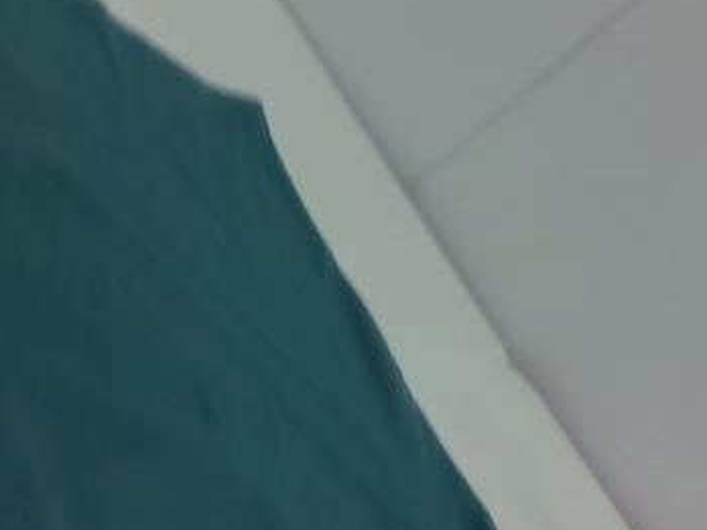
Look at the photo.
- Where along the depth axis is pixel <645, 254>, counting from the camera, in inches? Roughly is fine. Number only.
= 39
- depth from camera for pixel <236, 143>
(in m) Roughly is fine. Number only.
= 0.77
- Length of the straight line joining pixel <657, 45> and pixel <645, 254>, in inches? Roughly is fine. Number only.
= 7
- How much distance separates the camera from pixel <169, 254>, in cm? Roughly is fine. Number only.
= 56
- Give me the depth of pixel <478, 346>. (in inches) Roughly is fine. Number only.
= 37
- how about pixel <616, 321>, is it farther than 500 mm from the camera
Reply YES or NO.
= YES
